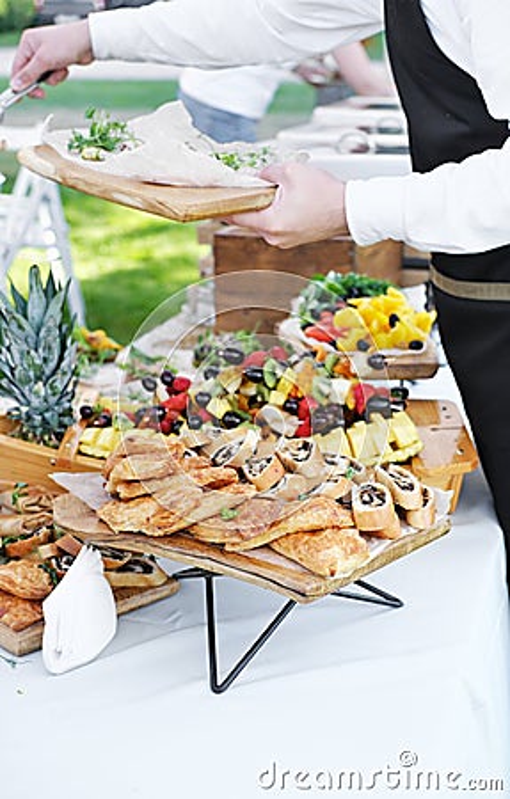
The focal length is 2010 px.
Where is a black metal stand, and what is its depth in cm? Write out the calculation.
Position in the image: (270, 627)
Opposite edges: (208, 634), (397, 597)
Span in pixels = sqrt((397 - 208)^2 + (634 - 597)^2) = 193 px
Actual span ≈ 22.9 cm
Depth = focal length * actual span / span in pixels = 2010 * 22.9 / 193 = 238.5 cm
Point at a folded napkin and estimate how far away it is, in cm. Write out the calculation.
Position in the image: (79, 615)
Opposite edges: (61, 673), (96, 551)
Span in pixels = sqrt((96 - 61)^2 + (673 - 551)^2) = 127 px
Actual span ≈ 14.1 cm
Depth = focal length * actual span / span in pixels = 2010 * 14.1 / 127 = 223.2 cm
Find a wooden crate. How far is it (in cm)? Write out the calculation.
Position in the image: (295, 263)
Opposite edges: (215, 288), (400, 249)
Span in pixels = sqrt((400 - 215)^2 + (288 - 249)^2) = 189 px
Actual span ≈ 32.7 cm
Depth = focal length * actual span / span in pixels = 2010 * 32.7 / 189 = 347.8 cm
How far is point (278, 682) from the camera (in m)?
2.21
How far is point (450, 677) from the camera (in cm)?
220.9
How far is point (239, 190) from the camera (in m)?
2.26
